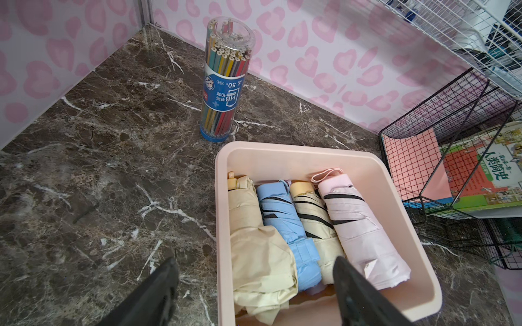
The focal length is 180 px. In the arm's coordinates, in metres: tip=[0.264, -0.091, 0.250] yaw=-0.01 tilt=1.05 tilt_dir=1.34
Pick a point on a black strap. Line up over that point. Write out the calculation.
Black strap: at (305, 216)
Spot straight below the gripper: (218, 271)
Error right in the picture ≈ 0.154 m
Error up in the picture ≈ 0.080 m
Picture right, in the arm's axes = (cos(yaw), sin(yaw)) = (cos(-0.01), sin(-0.01)) = (1.000, -0.010)
Picture up, in the arm's axes = (-sin(yaw), cos(yaw)) = (0.010, 1.000)
Move = error right × picture right + error up × picture up = 0.154 × (1.000, -0.010) + 0.080 × (0.010, 1.000) = (0.155, 0.078) m
New position = tip + move = (0.264, -0.091) + (0.155, 0.078) = (0.419, -0.013) m
Length of the move = √(0.155² + 0.078²) = 0.174 m
Lined up already (within 0.02 m)? 0.174 ≥ 0.02, so no
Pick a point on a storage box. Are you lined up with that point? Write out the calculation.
Storage box: at (269, 162)
Spot straight below the gripper: (218, 271)
Error right in the picture ≈ 0.069 m
Error up in the picture ≈ 0.139 m
Picture right, in the arm's axes = (cos(yaw), sin(yaw)) = (cos(-0.01), sin(-0.01)) = (1.000, -0.010)
Picture up, in the arm's axes = (-sin(yaw), cos(yaw)) = (0.010, 1.000)
Move = error right × picture right + error up × picture up = 0.069 × (1.000, -0.010) + 0.139 × (0.010, 1.000) = (0.070, 0.138) m
New position = tip + move = (0.264, -0.091) + (0.070, 0.138) = (0.334, 0.047) m
Length of the move = √(0.070² + 0.138²) = 0.155 m
Lined up (within 0.02 m)? 0.155 ≥ 0.02, so no
